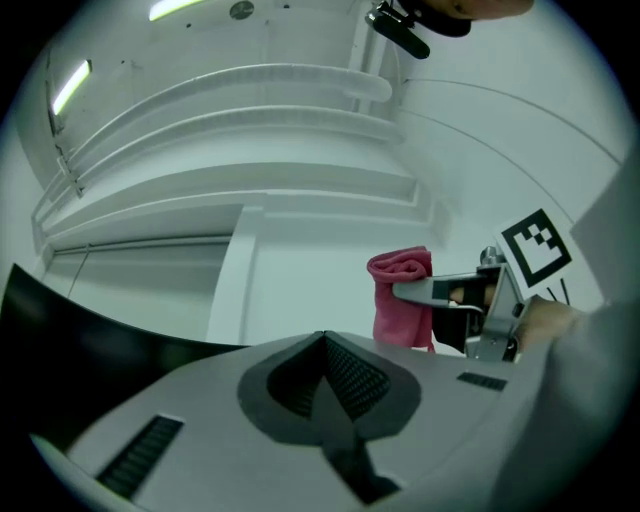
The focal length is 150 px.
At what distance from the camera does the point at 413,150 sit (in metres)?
0.824

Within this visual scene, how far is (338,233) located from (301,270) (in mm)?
225

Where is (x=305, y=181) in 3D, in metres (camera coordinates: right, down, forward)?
(-0.082, -0.406, 0.749)

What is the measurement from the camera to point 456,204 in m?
0.595

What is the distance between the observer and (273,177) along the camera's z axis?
712 mm

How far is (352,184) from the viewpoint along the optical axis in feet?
2.584

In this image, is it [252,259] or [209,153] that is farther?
[209,153]

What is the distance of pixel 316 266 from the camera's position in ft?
1.629

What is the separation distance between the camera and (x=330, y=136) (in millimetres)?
1019

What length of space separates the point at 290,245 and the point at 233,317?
299 millimetres

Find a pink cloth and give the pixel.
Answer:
(400, 325)

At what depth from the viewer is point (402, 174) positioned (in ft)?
2.555

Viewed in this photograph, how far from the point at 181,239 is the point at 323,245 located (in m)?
0.798

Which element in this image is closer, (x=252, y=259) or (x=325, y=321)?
(x=325, y=321)

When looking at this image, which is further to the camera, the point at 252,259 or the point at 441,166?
the point at 441,166

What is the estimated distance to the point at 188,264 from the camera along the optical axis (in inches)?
24.23

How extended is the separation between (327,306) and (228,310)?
0.902ft

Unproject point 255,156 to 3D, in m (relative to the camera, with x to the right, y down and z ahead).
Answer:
(-0.355, -0.550, 0.691)
